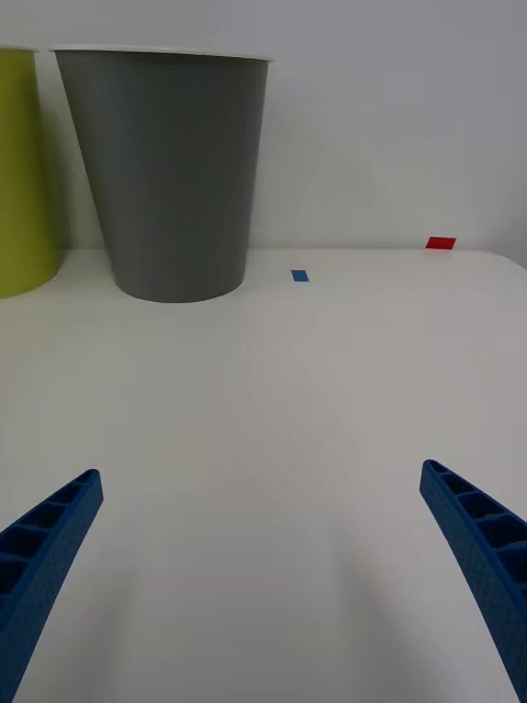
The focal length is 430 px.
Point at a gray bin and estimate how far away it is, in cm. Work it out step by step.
Position in the image: (170, 165)
Endpoints: (142, 297), (161, 51)
Size in the image = √((161 - 142)² + (297 - 51)²) = 247 px
Actual size ≈ 22.9 cm
Depth = focal length · actual size / size in the image = 430 · 22.9 / 247 = 39.9 cm
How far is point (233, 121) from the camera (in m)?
0.385
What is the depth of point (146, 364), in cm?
36.8
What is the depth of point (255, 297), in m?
0.491
